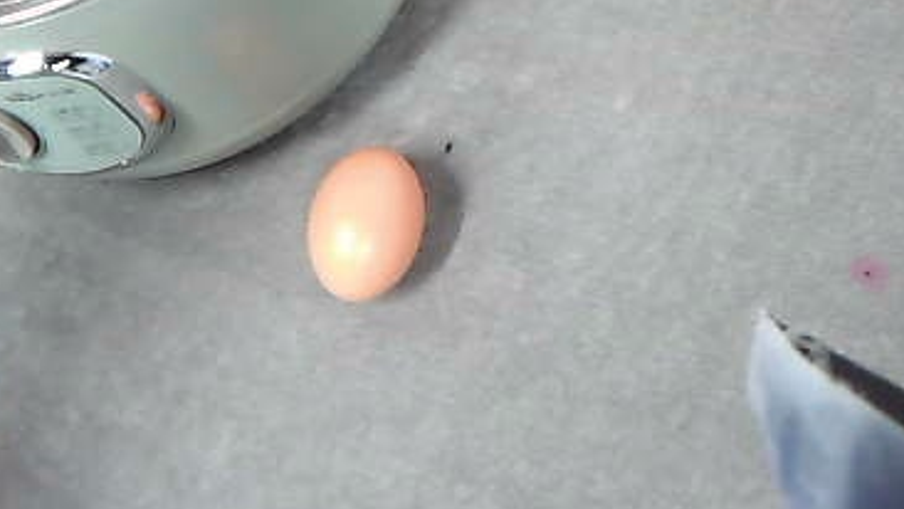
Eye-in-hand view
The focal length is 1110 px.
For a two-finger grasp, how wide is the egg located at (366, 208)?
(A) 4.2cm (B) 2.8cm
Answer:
A
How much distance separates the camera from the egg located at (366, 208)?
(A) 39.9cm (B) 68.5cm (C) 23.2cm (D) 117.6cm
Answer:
A
